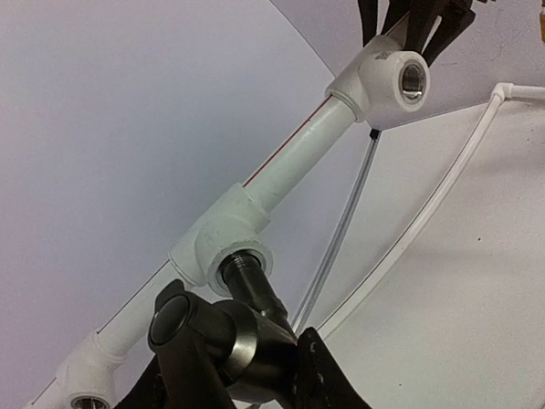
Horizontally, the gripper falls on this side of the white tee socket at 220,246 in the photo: right
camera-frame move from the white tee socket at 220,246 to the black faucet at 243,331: 1.2cm to the right, 0.8cm down and 8.2cm back
